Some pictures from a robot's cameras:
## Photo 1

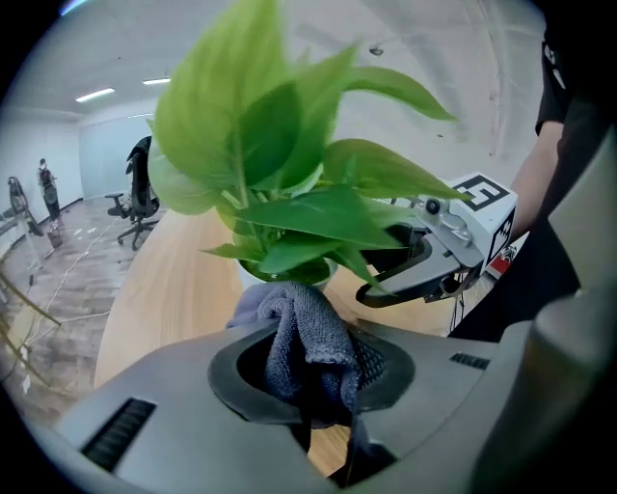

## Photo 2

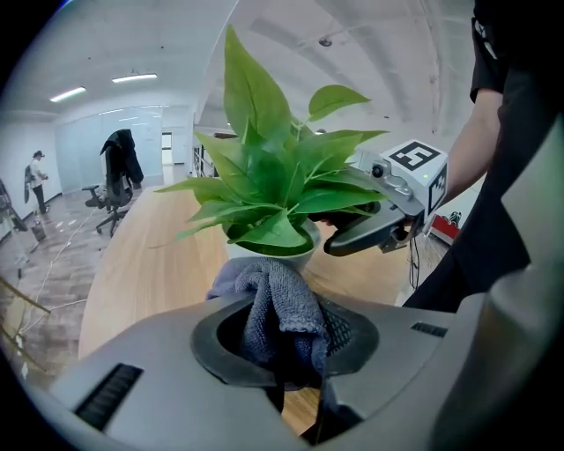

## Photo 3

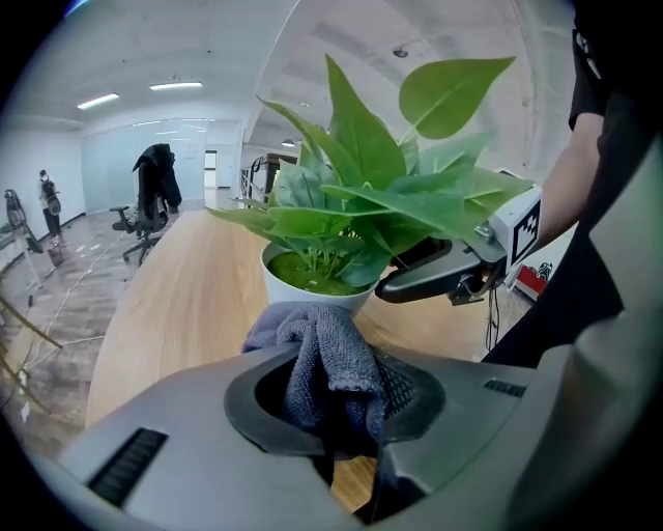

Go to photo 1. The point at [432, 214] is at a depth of 14.9 centimetres.
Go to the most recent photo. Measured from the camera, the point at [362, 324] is 22.6 centimetres away.
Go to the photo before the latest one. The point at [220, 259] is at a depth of 22.0 centimetres.
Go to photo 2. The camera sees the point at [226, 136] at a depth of 65.9 centimetres.
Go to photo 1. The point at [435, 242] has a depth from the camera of 13.6 centimetres.
